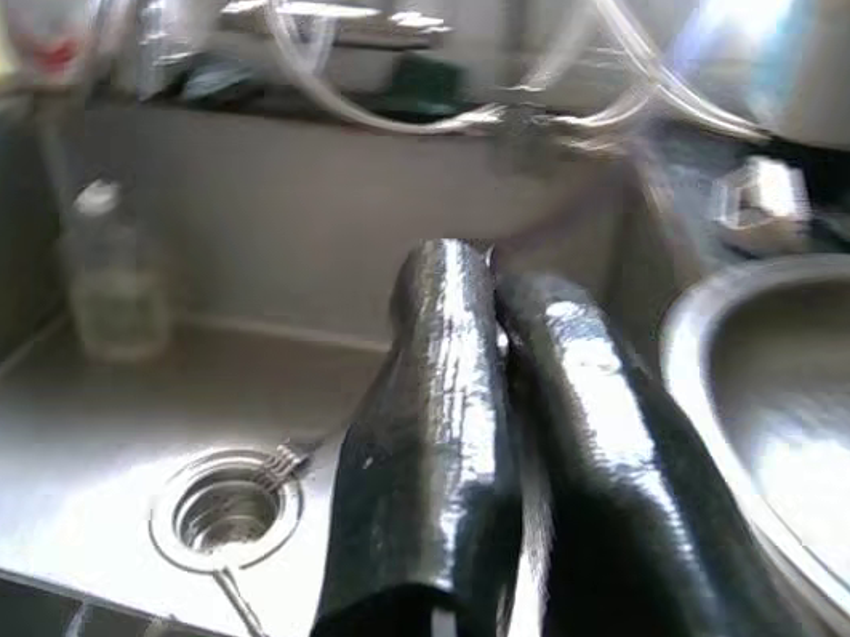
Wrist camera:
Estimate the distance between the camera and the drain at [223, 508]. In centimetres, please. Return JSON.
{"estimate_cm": 48.2}

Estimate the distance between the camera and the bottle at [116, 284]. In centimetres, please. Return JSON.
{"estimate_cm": 56.6}

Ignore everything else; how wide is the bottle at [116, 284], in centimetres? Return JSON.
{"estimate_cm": 7.6}

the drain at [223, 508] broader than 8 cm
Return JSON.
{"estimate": true}

